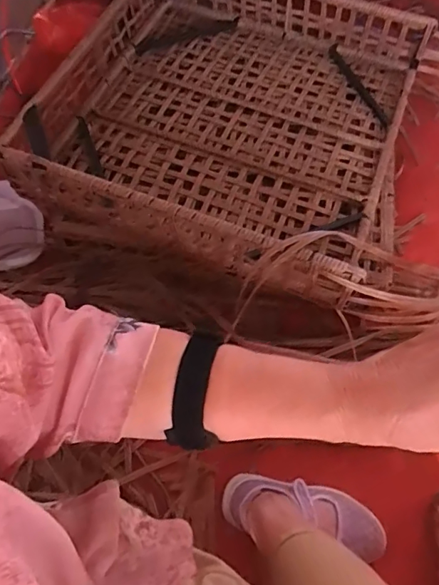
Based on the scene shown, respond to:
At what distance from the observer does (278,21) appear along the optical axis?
3.128 ft

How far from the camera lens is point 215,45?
0.935 metres

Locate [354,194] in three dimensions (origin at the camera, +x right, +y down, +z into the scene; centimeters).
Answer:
(24.6, -18.0, 83.3)

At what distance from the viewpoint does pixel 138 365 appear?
0.992 feet

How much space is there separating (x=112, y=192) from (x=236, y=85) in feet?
1.310

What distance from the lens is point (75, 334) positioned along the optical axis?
30.5 cm

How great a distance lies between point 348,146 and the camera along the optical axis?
0.880m

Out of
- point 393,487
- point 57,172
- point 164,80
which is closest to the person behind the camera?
point 57,172

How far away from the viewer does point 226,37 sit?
94.5 cm

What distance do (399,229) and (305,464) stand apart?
20.28 inches

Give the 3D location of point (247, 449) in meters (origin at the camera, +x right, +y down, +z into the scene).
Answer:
(0.048, 0.259, 0.803)

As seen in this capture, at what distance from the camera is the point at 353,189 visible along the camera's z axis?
2.772 ft

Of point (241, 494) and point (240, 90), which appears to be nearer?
point (241, 494)

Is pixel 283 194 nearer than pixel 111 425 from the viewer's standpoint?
No

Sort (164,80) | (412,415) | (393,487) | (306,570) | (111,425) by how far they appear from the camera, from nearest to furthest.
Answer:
(412,415) < (111,425) < (306,570) < (393,487) < (164,80)

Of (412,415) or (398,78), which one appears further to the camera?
(398,78)

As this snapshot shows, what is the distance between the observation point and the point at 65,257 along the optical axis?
0.923 meters

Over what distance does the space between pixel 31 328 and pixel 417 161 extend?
0.997m

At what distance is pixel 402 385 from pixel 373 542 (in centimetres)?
58.1

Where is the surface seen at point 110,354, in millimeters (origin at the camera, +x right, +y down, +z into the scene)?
(-69, 38, 303)

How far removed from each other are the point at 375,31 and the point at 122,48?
0.520 m

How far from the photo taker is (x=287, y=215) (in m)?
0.824

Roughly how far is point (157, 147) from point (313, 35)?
44.0cm
